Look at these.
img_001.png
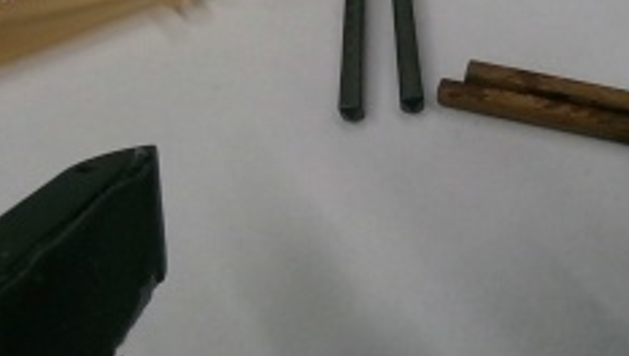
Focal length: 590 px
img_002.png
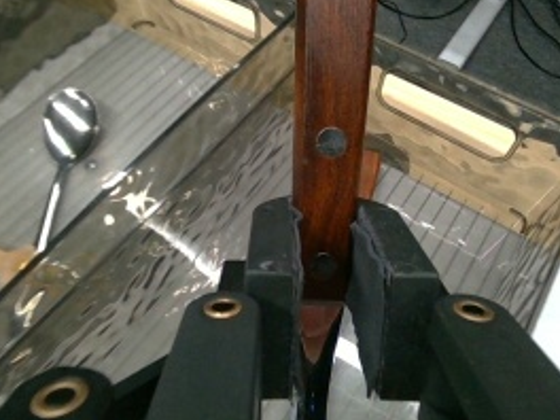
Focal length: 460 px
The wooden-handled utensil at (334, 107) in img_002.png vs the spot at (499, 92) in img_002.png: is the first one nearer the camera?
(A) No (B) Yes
B
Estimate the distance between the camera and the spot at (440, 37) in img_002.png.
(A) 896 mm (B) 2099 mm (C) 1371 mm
C
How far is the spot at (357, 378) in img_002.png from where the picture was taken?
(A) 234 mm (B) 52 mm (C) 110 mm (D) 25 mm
A
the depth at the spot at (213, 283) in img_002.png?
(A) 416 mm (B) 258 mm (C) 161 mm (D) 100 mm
B
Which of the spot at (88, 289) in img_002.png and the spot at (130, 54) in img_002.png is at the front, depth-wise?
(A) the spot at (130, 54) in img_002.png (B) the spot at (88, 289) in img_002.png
B
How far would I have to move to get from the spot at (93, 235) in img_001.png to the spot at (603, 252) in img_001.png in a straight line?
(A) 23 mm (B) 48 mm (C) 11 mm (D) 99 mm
D
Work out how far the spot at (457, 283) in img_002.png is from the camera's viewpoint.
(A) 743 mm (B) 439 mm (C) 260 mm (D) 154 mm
C
